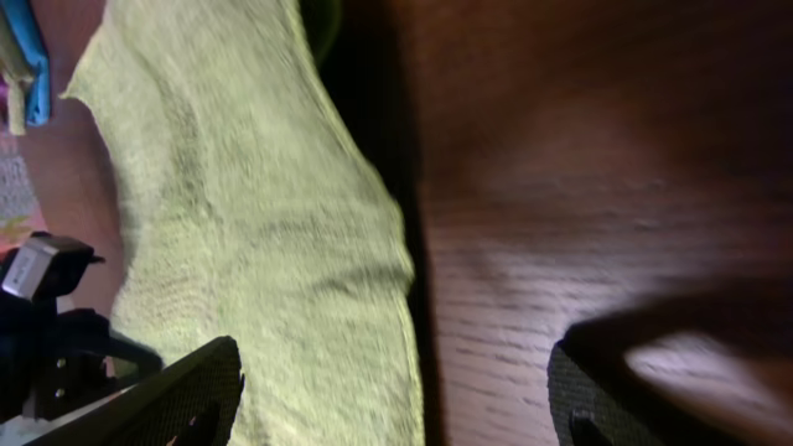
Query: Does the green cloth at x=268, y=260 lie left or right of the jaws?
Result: left
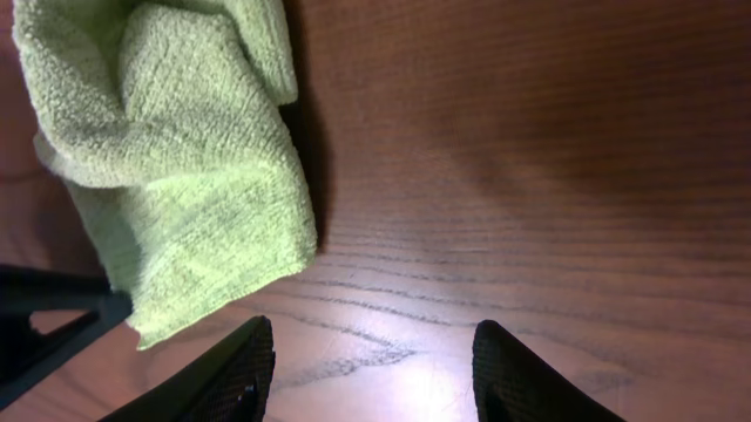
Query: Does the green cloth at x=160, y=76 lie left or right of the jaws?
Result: left
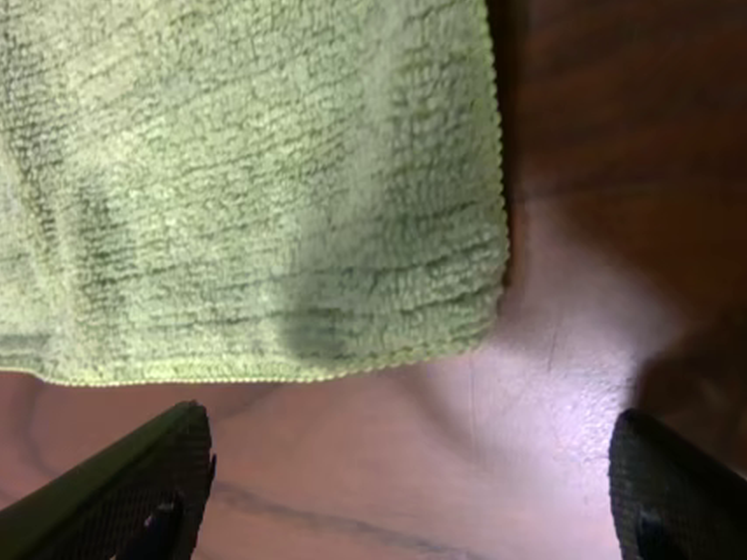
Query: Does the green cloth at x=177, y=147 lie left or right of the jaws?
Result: left
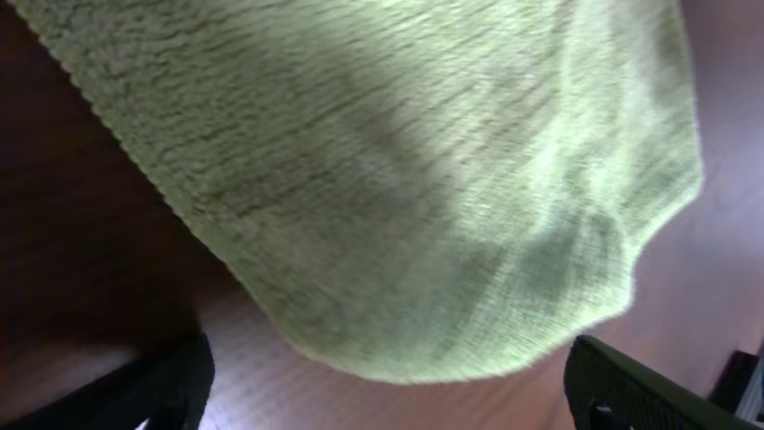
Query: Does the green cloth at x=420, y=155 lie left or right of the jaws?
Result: right
